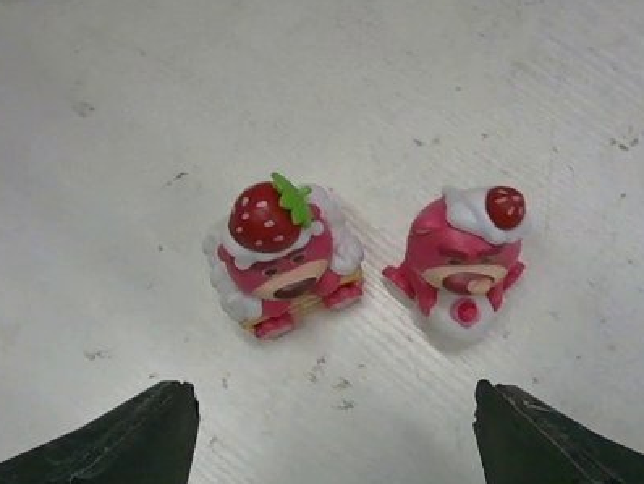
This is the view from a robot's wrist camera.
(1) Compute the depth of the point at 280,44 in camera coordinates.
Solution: Roughly 27.8 cm
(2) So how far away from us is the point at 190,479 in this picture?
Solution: Roughly 23.4 cm
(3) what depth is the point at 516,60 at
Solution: Roughly 26.8 cm
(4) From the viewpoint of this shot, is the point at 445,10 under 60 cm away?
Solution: Yes
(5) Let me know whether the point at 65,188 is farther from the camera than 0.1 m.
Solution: Yes
